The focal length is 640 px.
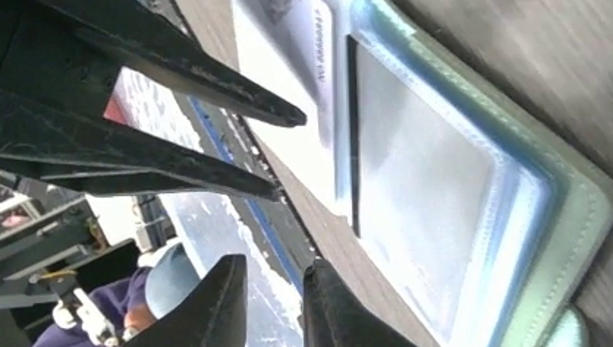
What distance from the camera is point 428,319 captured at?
7.77 inches

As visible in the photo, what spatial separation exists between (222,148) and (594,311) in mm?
283

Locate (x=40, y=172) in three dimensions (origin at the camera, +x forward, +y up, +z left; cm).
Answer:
(20.4, 0.0, 8.7)

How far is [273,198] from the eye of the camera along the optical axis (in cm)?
20.1

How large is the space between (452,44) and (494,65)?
0.01 m

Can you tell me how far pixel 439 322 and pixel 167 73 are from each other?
11.0cm

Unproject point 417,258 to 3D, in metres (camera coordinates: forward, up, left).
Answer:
(0.182, -0.025, -0.032)

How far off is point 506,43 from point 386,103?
3.8cm

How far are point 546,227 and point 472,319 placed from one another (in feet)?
0.16

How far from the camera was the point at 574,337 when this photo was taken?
0.14 meters

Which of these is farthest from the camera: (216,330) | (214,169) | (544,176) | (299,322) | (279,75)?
(299,322)

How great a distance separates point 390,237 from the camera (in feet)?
0.63

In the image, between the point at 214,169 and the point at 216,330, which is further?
the point at 214,169

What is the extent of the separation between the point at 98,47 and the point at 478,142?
0.12 meters

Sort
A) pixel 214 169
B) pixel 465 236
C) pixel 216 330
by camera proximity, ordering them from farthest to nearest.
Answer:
pixel 214 169
pixel 465 236
pixel 216 330

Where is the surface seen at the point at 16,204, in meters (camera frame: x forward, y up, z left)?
(3.477, -0.174, 1.619)

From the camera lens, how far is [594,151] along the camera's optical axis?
0.389ft

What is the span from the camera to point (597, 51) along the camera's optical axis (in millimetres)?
108

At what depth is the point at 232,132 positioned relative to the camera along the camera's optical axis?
1.180ft

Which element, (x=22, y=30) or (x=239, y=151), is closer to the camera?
(x=22, y=30)

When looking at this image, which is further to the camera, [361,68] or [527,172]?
[361,68]

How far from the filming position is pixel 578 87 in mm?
115

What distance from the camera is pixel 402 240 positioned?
18.5 cm
